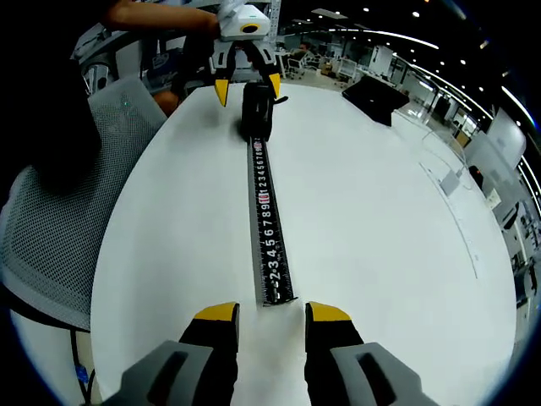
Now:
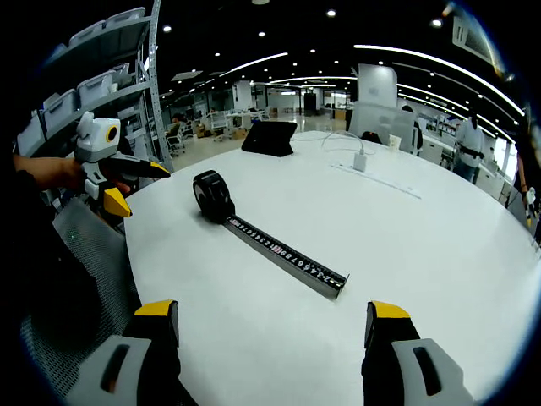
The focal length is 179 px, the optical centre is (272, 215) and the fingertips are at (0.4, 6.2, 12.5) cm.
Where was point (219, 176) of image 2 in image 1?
[271, 90]
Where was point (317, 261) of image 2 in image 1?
[285, 248]
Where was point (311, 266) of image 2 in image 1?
[275, 245]
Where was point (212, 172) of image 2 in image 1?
[268, 85]
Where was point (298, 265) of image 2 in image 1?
[264, 232]
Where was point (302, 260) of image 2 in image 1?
[274, 230]
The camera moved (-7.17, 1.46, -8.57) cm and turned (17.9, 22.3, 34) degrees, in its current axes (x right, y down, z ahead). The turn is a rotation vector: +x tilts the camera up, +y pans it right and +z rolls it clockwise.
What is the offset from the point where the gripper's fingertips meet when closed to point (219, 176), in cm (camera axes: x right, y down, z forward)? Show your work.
In image 1: (271, 90)
Lens distortion: too large to triangulate
Depth: about 29.9 cm
Right of the camera: about -9.4 cm
Down from the camera: about -6.8 cm
From the fingertips = (right, down, depth) - fingertips = (-9.4, -6.8, 29.9) - (0.4, 6.2, 12.5) = (-9.8, -13.0, 17.4) cm
If I closed now, would that point be between the fingertips? no
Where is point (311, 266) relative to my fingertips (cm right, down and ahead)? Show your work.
In image 1: (275, 245)
Lens distortion: small
Corrected for the turn = (275, 245) rotated by (-17.9, -22.3, -34) degrees = (241, 322)
Parallax in x = 241 - 311 = -70 px
Pixels from centre = 241 - 272 = -31 px
Depth = (focal length * move right - pixels from centre * move ahead) / parallax = (179 * (-7.17) - (-31) * (-8.57)) / (-70) = (-1283.43 - 265.67) / (-70) = -1549.1 / (-70) = 22.1 cm
Right of the camera: about 5.0 cm
Down from the camera: about 6.6 cm
From the fingertips = (right, down, depth) - fingertips = (5.0, 6.6, 22.1) - (0.4, 6.2, 12.5) = (4.6, 0.4, 9.6) cm
If I closed now, would that point be between the fingertips? no
